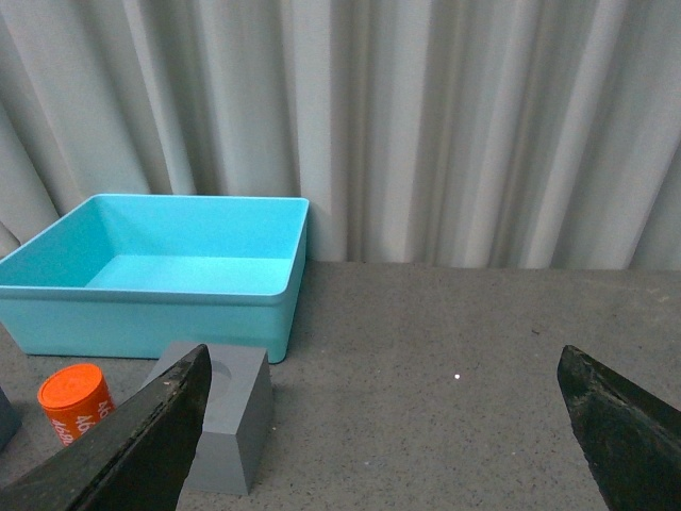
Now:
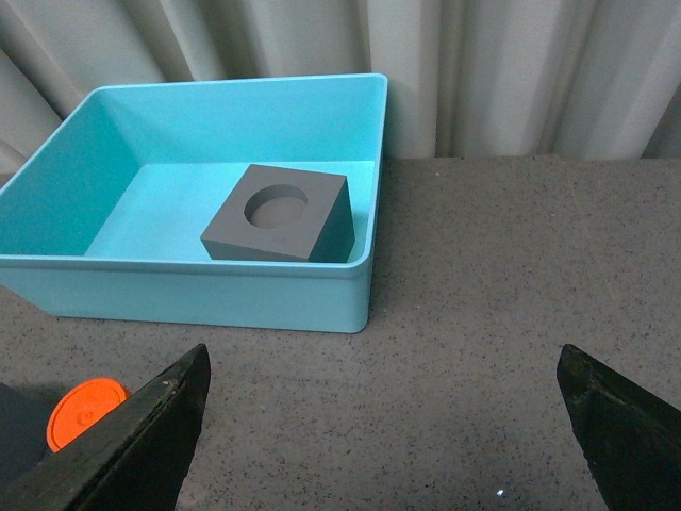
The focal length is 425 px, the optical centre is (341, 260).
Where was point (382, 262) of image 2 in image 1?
[299, 323]
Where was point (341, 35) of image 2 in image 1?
[280, 174]
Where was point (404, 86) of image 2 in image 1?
[321, 209]
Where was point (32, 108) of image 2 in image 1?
[39, 205]
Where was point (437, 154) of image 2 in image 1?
[347, 260]
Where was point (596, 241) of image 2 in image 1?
[449, 314]
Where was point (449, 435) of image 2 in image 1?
[335, 428]
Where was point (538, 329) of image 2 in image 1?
[405, 364]
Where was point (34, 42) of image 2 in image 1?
[58, 160]
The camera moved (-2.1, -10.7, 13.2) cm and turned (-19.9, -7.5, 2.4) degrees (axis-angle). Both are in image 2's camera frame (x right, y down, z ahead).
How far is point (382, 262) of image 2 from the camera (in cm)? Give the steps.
Match in image 1: (299, 323)
Lens distortion: small
With the camera's turn undone = (299, 323) rotated by (19.9, 7.5, -2.4) degrees = (355, 174)
Parallax in y = 174 − 262 = -88 px
Pixels from centre = 174 − 260 = -86 px
Depth = (focal length × move down − pixels from centre × move ahead) ÷ parallax = (425 × (-10.7) − (-86) × 13.2) ÷ (-88) = (-4547.5 − (-1135.2)) ÷ (-88) = -3412.3 ÷ (-88) = 38.8 cm
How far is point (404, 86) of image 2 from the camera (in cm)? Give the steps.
Match in image 1: (321, 209)
Lens distortion: small
With the camera's turn undone = (321, 209) rotated by (19.9, 7.5, -2.4) degrees = (372, 45)
Parallax in y = 45 − 86 = -41 px
Pixels from centre = 45 − 260 = -215 px
Depth = (focal length × move down − pixels from centre × move ahead) ÷ parallax = (425 × (-10.7) − (-215) × 13.2) ÷ (-41) = (-4547.5 − (-2838)) ÷ (-41) = -1709.5 ÷ (-41) = 41.7 cm
